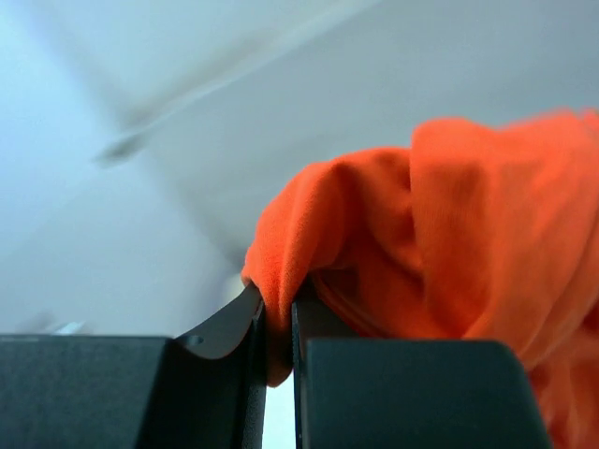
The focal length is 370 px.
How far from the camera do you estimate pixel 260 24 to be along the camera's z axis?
60.8cm

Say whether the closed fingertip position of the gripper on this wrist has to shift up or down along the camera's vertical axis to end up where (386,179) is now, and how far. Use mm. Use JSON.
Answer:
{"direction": "up", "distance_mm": 34}

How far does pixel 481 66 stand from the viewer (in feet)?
1.544

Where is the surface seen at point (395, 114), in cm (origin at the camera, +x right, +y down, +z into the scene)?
(15.0, -18.2, 57.4)

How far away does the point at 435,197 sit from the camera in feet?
0.406

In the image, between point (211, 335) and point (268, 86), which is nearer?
point (211, 335)

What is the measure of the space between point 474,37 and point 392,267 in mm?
446

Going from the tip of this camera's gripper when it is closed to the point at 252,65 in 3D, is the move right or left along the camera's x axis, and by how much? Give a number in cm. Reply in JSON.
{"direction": "left", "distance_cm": 7.7}

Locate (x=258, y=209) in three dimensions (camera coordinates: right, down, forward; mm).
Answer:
(-104, -54, 936)

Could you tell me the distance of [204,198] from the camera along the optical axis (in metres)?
1.008

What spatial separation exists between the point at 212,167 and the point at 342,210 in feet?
2.647

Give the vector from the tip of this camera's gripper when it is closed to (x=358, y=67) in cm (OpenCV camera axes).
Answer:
(9.4, -25.8, 39.3)

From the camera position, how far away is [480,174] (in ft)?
0.405

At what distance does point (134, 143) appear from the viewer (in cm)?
90.3

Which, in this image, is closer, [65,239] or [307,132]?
[307,132]

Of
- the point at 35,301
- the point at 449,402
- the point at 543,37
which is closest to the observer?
the point at 449,402

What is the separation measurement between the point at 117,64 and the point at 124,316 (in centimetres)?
58.3

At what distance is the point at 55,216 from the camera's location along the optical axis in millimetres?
776

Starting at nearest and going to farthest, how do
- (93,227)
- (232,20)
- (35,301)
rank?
(232,20) < (35,301) < (93,227)

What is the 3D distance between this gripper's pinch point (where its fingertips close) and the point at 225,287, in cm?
99.1

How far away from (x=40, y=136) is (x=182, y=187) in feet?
1.115

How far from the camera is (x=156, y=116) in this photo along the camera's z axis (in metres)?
0.836

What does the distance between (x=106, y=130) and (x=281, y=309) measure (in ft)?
2.992

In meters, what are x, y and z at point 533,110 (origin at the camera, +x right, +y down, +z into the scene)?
(0.312, -0.160, 0.486)

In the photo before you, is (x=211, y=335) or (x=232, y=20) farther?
(x=232, y=20)

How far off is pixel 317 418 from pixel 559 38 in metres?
0.539

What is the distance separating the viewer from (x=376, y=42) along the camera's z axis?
50.4 cm
